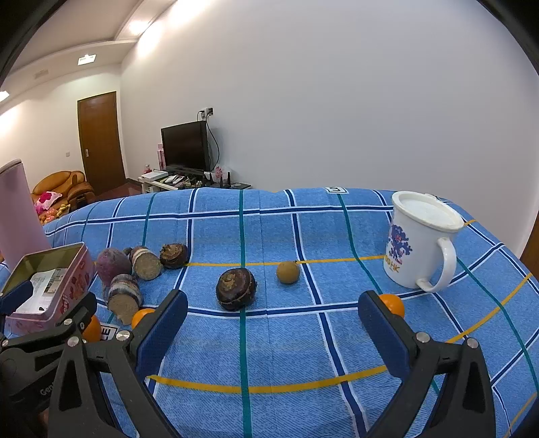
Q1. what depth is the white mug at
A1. The camera is separated from the white mug by 7.2 inches.

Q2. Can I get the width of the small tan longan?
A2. The small tan longan has a width of 1.0 inches.

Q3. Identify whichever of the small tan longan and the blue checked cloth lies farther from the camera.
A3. From the camera's viewpoint, the farther of the small tan longan and the blue checked cloth is the small tan longan.

